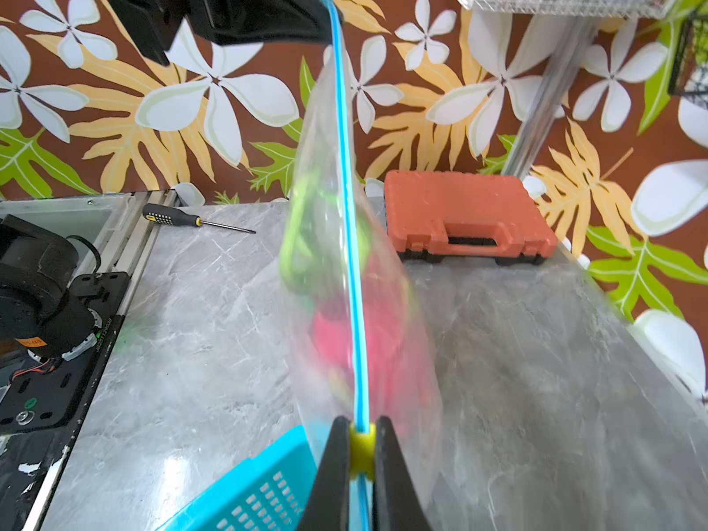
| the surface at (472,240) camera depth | 51 cm |
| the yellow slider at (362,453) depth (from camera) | 8 cm |
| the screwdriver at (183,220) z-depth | 52 cm |
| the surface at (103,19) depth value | 40 cm |
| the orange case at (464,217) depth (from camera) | 49 cm |
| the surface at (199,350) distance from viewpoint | 38 cm |
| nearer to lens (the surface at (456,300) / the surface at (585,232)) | the surface at (456,300) |
